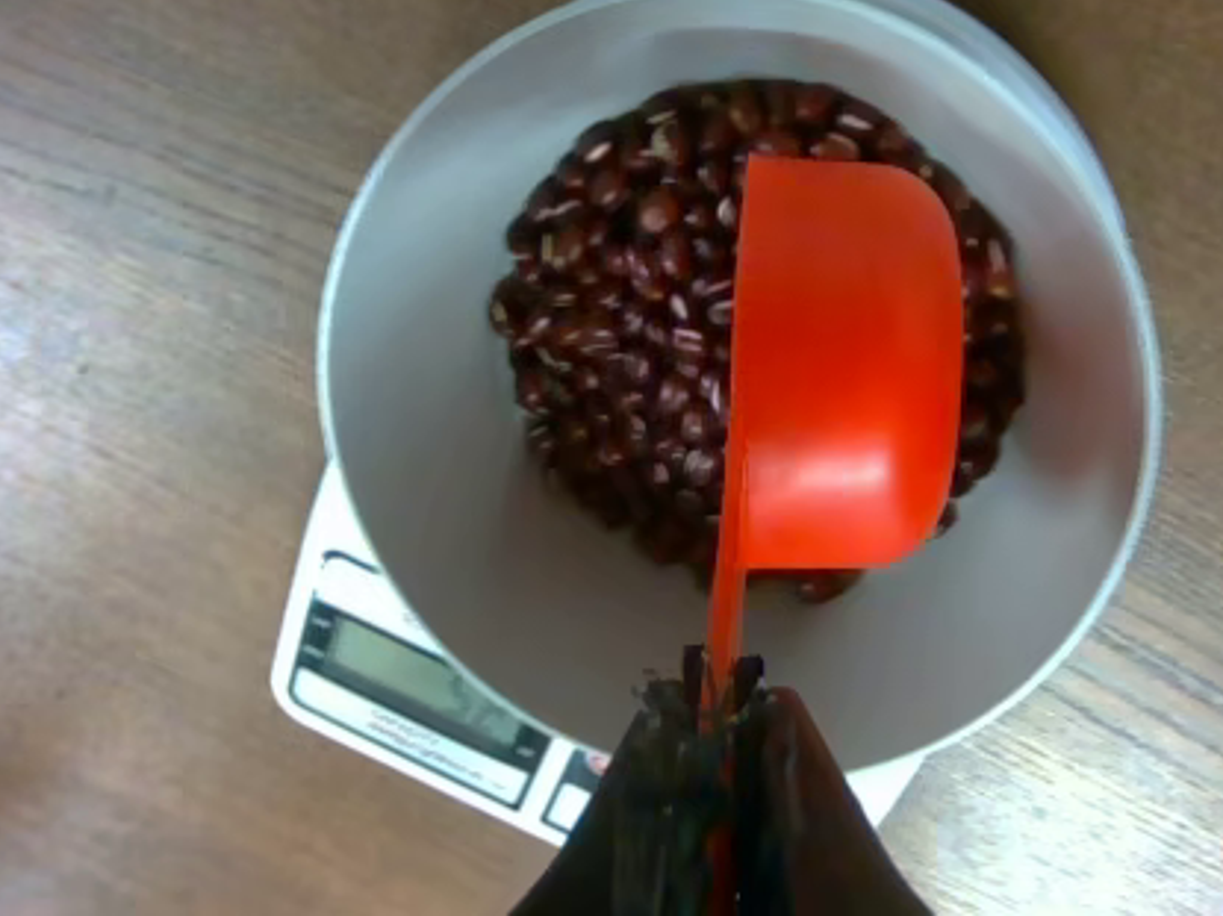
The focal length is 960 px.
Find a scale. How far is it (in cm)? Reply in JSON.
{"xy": [372, 690], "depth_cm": 24.0}
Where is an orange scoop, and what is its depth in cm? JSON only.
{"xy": [850, 301], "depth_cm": 11.5}
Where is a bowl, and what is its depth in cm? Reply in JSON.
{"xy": [555, 617], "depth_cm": 17.1}
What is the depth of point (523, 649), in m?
0.163
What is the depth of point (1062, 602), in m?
0.141
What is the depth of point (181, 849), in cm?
29.0
